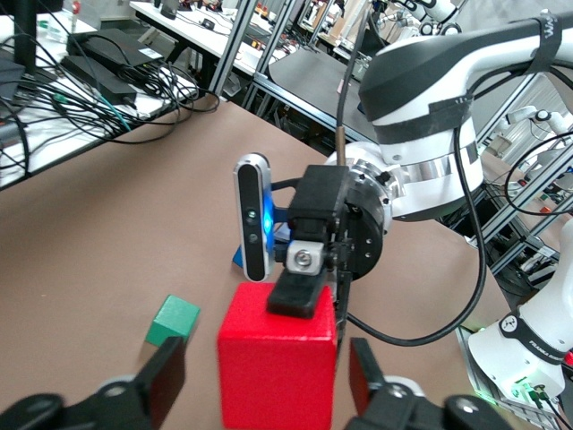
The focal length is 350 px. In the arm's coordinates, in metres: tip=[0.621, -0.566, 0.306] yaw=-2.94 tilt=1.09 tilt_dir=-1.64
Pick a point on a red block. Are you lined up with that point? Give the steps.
Red block: at (277, 358)
Going straight down, the gripper lands at: (267, 350)
Gap right in the picture ≈ 0.007 m
Gap up in the picture ≈ -0.001 m
Picture right, in the arm's axes = (cos(yaw), sin(yaw)) = (cos(-2.94), sin(-2.94)) = (-0.980, -0.200)
Picture up, in the arm's axes = (-sin(yaw), cos(yaw)) = (0.200, -0.980)
Move = gap right × picture right + gap up × picture up = 0.007 × (-0.980, -0.200) + (-0.001) × (0.200, -0.980) = (-0.007, 0.000) m
Target = tip + move = (0.621, -0.566) + (-0.007, 0.000) = (0.614, -0.566) m
Length of the move = √((-0.007)² + 0.000²) = 0.007 m
Lined up (within 0.02 m)? 0.007 < 0.02, so yes
